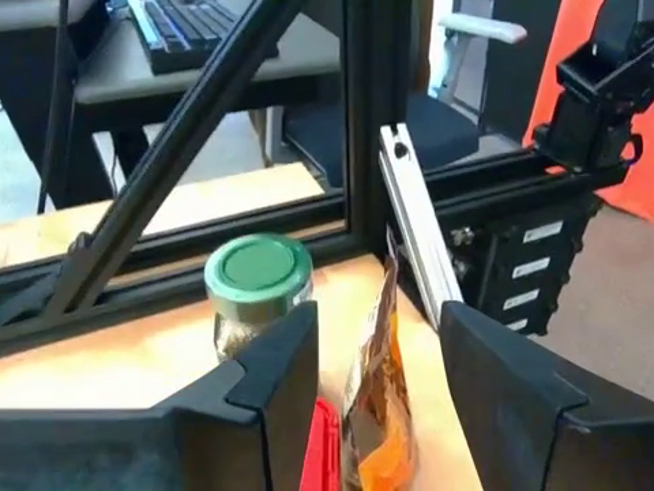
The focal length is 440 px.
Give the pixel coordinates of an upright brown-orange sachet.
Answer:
[378, 397]

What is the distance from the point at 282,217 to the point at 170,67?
0.298 meters

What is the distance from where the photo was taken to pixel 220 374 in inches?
2.71

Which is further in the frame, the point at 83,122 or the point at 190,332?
the point at 83,122

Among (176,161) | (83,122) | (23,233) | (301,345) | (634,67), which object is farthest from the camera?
(83,122)

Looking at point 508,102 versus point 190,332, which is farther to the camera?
point 508,102

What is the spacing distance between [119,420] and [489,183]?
17.11 inches

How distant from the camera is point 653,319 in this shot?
1276 mm

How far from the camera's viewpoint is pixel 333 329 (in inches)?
11.57

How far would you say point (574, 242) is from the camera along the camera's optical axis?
430 mm

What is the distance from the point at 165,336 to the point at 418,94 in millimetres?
1342

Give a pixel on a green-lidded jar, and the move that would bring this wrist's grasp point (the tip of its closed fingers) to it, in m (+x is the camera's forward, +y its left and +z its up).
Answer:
(256, 289), offset (0.066, 0.041, 0.003)

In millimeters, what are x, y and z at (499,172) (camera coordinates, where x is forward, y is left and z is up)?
(428, -169, 71)

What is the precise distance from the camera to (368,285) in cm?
32.8

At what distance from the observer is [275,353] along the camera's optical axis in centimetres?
7.5

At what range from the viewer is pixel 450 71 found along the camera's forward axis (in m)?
1.535

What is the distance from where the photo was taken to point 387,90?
11.28 inches

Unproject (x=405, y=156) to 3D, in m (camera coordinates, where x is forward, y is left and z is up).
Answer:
(0.300, -0.054, 0.061)

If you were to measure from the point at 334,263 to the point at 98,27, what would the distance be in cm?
58.7
